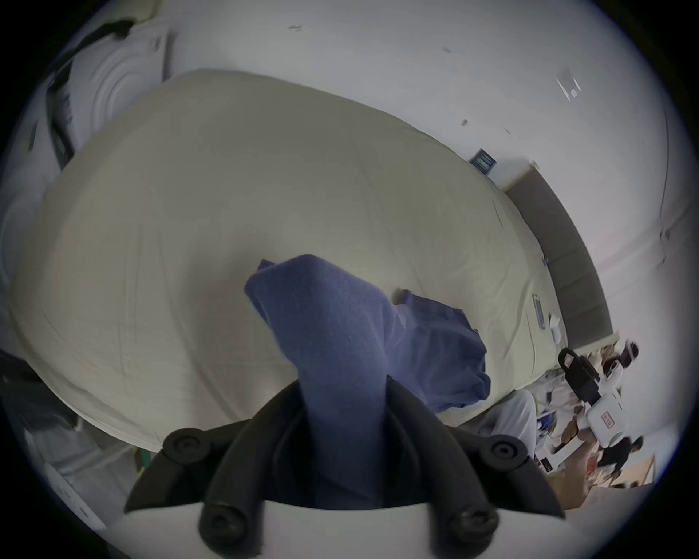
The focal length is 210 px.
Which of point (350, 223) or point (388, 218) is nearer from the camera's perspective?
point (350, 223)

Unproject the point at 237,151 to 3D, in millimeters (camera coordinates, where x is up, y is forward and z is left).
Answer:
(252, 313, 219)

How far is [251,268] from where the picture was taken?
248mm

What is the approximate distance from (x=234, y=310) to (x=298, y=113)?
0.56 meters

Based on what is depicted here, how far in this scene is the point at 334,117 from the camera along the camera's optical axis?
1.706ft

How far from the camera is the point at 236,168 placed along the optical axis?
29.6cm

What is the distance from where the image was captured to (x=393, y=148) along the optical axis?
0.56 meters

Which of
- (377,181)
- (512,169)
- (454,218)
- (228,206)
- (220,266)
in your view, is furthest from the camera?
(512,169)

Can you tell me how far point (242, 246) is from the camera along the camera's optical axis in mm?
254

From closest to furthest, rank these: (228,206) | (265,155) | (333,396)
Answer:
(333,396)
(228,206)
(265,155)

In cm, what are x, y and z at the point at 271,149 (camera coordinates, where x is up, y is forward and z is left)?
(26.7, 34.7, 15.9)

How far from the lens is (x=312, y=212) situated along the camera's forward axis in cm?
32.0

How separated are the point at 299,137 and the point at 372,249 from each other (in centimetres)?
32.8

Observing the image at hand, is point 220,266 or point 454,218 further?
point 454,218

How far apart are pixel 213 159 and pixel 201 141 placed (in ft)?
0.27

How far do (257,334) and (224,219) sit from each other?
17.2 centimetres

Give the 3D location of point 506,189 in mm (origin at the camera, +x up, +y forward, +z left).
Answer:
(634, 1081, -1093)

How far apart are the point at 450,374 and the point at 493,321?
0.792ft

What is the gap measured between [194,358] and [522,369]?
72.0 centimetres

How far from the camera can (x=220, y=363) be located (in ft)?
0.62

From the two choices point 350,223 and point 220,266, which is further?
point 350,223

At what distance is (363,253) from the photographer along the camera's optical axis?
1.073 feet

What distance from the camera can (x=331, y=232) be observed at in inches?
12.54
